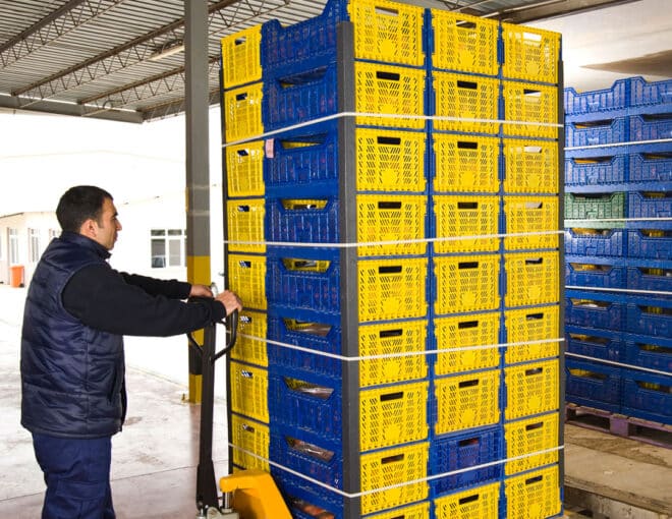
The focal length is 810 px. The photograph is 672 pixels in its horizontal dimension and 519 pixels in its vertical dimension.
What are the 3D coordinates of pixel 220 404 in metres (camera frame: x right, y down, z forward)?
(-1.43, 1.80, 9.98)

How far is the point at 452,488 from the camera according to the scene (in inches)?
190

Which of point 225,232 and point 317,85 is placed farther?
point 225,232

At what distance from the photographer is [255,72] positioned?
5.05 m

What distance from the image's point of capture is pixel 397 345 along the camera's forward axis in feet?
14.9

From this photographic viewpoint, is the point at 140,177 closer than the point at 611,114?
No

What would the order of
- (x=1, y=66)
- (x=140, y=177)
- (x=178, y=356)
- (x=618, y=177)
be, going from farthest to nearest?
(x=140, y=177), (x=1, y=66), (x=178, y=356), (x=618, y=177)

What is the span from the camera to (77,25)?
15242 mm

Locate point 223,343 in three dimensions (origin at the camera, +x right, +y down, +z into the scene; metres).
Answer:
(-2.26, 1.69, 16.19)

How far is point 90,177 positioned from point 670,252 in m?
23.9

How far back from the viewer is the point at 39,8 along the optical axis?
49.5ft

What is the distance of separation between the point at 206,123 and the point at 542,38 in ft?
17.5

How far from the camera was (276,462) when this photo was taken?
5.04 m

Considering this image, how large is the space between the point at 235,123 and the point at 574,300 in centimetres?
443

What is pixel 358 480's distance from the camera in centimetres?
440

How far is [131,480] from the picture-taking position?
22.8 ft

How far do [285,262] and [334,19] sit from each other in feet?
5.06

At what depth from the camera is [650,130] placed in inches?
286

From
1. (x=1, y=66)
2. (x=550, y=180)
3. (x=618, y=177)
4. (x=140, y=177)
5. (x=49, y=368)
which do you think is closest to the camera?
(x=49, y=368)

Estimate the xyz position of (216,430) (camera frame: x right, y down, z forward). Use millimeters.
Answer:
(-1299, 1863, 8742)

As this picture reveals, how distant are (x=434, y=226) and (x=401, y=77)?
0.87m

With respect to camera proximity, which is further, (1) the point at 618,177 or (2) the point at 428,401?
(1) the point at 618,177

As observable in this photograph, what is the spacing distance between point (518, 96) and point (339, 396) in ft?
7.27
